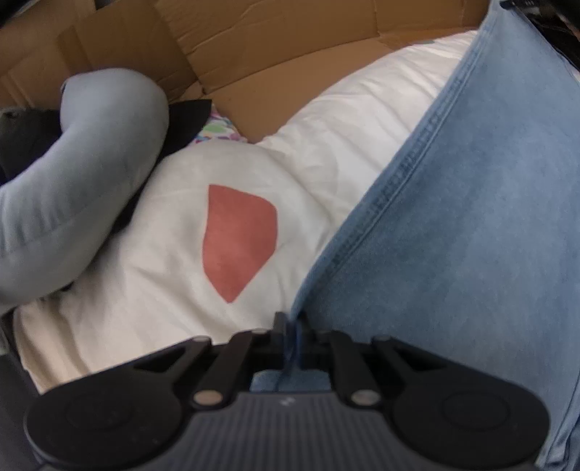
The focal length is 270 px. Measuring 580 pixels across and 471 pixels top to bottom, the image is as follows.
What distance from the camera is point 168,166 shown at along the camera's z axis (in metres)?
0.180

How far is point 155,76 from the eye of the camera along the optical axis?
27.9 cm

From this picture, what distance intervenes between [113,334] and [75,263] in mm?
62

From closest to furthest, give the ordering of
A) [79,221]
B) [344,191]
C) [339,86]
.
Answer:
[79,221], [344,191], [339,86]

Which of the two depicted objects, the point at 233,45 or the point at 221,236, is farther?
the point at 233,45

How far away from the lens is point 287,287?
0.529ft

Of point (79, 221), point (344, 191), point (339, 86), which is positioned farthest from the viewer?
point (339, 86)

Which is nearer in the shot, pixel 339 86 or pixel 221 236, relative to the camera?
pixel 221 236

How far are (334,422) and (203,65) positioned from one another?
416mm

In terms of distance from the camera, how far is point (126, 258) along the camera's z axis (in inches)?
6.31

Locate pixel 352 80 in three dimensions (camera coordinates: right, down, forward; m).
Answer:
(0.070, -0.189, 0.247)

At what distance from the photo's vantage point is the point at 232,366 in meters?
0.075

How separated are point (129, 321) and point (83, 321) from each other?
0.185 feet

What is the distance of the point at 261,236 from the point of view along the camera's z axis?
170mm

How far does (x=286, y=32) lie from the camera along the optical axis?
0.940 ft

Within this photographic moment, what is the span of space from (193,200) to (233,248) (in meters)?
0.044

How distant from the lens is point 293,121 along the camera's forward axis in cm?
25.2

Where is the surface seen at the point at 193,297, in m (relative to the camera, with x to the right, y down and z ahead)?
(-0.059, 0.029, 0.158)

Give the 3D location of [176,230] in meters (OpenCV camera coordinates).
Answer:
(-0.073, -0.014, 0.163)

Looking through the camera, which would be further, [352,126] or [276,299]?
[352,126]

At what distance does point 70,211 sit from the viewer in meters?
0.136

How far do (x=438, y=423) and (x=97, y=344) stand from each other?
211mm

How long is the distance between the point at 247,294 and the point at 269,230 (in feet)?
0.142
